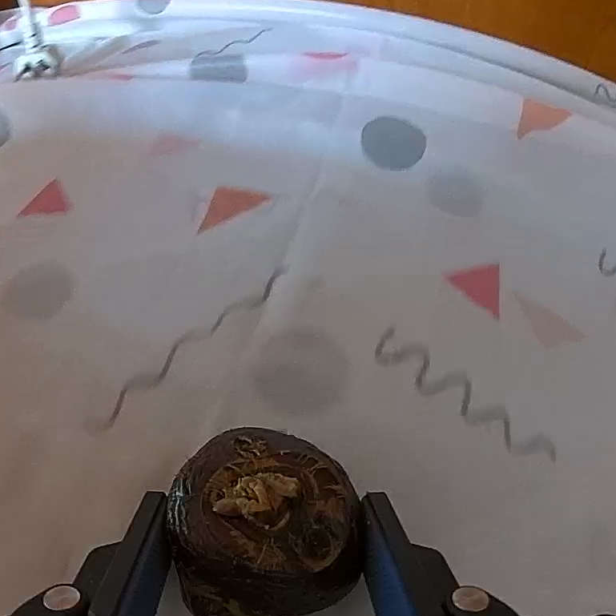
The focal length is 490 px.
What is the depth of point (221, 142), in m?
0.215
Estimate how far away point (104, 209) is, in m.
0.193
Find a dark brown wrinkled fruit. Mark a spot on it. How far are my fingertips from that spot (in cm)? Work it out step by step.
Where the fingertips would meet: pixel (268, 508), depth ≈ 12.9 cm
Dark brown wrinkled fruit: pixel (263, 513), depth ≈ 10.0 cm
Forward = object depth - fingertip depth = 10.0 - 12.9 = -2.9 cm
Right of the fingertips ≈ -0.1 cm
Down from the fingertips ≈ -0.7 cm
Straight-line distance = √(forward² + right² + down²) = √((-2.9)² + (-0.1)² + (-0.7)²) = 3.0 cm
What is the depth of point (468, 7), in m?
0.244
